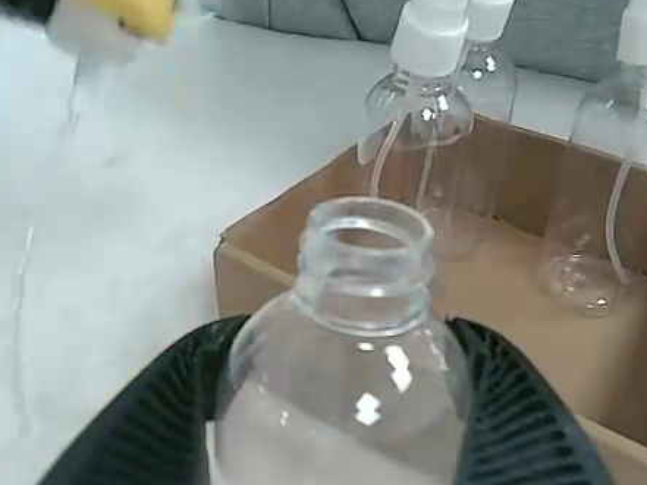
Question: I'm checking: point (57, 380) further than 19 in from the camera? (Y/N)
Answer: N

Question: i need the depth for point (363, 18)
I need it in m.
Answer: Maybe 0.570 m.

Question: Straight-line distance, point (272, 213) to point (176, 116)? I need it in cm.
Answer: Just about 21.8 cm.

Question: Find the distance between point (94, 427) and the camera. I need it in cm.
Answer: It's about 9.6 cm away.

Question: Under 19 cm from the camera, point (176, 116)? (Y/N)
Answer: N

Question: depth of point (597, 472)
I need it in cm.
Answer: Depth: 8.6 cm.

